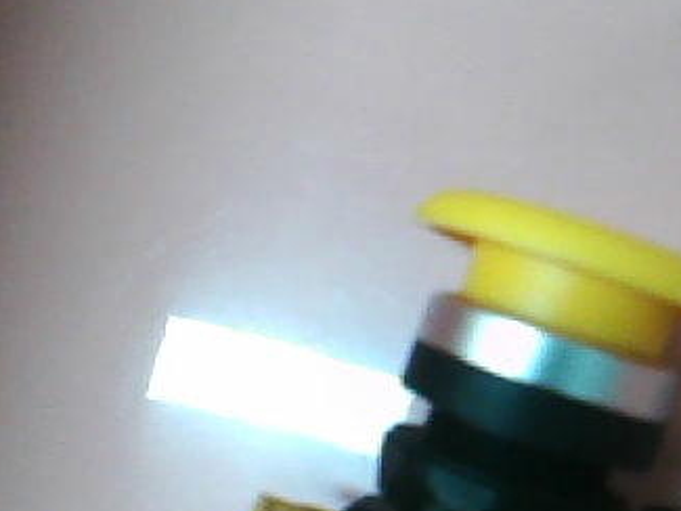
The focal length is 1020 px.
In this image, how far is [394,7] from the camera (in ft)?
0.45

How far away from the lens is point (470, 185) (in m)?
0.13

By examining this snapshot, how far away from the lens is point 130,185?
5.52 inches

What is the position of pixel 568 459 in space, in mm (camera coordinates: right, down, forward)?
(21, 19, 94)

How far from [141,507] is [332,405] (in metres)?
0.03

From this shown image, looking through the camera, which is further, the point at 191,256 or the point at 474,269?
the point at 191,256

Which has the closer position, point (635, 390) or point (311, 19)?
point (635, 390)

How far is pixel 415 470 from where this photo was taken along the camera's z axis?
9.7 centimetres

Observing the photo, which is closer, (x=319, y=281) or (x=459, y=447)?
(x=459, y=447)

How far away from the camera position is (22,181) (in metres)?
0.14

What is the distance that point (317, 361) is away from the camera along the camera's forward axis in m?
0.13

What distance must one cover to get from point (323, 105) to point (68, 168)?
3.5 centimetres

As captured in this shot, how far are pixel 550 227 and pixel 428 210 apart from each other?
17mm

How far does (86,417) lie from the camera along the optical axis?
136 millimetres

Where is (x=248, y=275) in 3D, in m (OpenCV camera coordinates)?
(-0.012, 0.003, 0.135)

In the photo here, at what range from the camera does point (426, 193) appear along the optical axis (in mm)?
132

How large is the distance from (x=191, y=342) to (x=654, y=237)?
0.199ft

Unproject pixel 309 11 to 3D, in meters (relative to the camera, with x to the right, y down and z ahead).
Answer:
(-0.004, -0.032, 0.140)

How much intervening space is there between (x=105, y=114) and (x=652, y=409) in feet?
0.28

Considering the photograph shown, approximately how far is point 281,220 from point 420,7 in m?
0.03

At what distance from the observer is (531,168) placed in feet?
0.43
